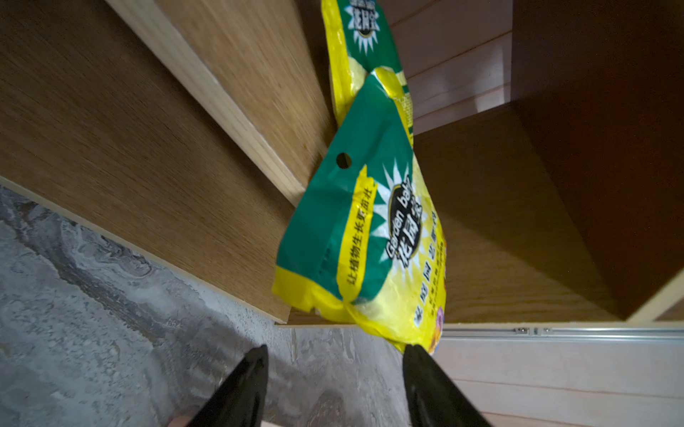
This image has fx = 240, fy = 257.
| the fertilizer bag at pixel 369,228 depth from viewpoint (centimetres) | 10.7 |
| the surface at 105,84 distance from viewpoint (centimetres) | 17.6 |
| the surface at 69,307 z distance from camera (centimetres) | 15.3 |
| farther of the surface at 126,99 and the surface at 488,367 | surface at 488,367 |
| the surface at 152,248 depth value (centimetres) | 18.2 |
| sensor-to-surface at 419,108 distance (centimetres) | 41.8 |
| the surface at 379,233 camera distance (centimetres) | 11.1 |
